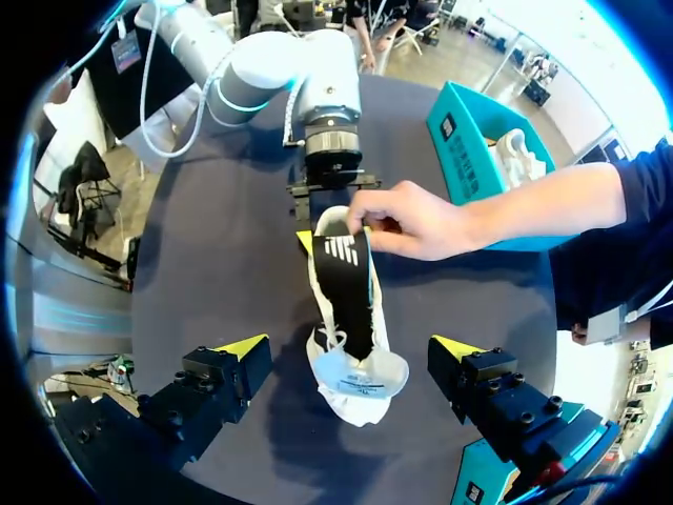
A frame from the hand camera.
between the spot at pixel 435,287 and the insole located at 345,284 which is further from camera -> The spot at pixel 435,287, I'd say.
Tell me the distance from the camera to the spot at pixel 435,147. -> I'd estimate 17.7 inches.
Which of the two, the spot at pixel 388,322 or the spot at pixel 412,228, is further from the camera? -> The spot at pixel 388,322 lies farther out.
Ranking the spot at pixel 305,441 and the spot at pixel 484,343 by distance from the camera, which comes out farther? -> The spot at pixel 484,343 is further.
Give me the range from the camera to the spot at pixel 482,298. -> Roughly 14.3 inches from the viewpoint.
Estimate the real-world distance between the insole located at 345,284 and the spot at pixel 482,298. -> About 11.6 inches apart.
